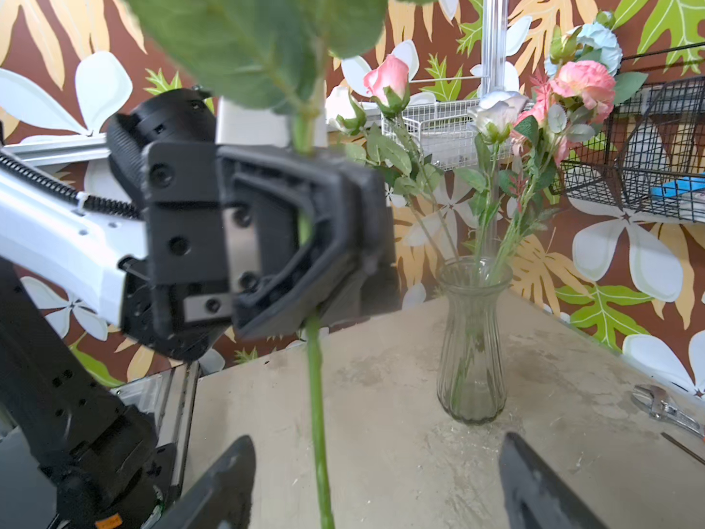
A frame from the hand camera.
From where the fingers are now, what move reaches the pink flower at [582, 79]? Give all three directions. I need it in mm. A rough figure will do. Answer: 211 to the right / 98 up / 321 forward
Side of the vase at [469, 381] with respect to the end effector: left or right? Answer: right
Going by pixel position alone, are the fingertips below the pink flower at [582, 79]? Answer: yes
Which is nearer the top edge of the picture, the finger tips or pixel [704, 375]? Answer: pixel [704, 375]
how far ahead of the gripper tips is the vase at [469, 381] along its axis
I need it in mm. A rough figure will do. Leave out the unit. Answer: 283
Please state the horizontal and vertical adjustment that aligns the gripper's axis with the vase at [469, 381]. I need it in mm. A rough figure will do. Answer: 130 to the right / 256 down
